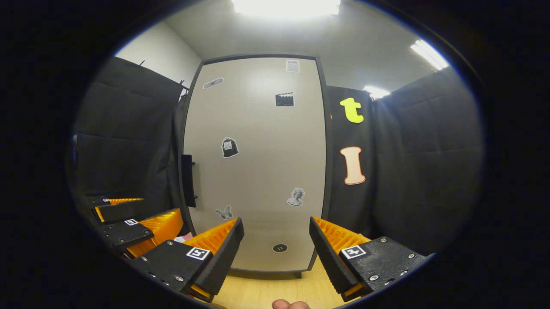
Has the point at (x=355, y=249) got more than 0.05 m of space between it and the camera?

yep

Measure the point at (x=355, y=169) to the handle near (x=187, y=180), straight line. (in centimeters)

106.6 cm

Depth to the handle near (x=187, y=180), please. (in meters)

0.276 m

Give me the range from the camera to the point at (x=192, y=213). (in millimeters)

313 mm

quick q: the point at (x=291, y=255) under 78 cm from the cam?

yep

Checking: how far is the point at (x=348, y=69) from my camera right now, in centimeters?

163.9 cm

